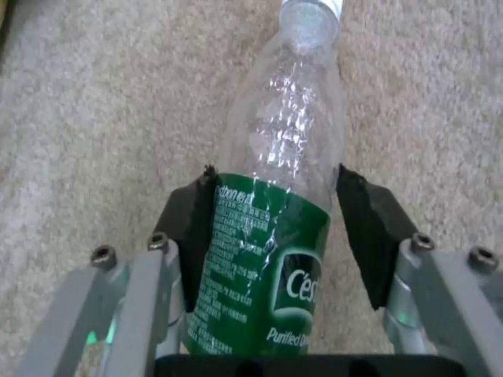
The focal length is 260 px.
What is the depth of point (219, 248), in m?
0.106
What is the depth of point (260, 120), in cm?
11.4
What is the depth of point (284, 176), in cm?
10.7
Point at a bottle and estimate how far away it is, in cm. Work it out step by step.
Position in the image: (282, 150)
Opposite edges: (218, 167), (333, 189)
Size in pixels = sqrt((333 - 218)**2 + (189 - 167)**2) = 117 px
Real size ~ 5.5 cm
Distance = focal length * real size / size in pixels = 260 * 5.5 / 117 = 12.2 cm
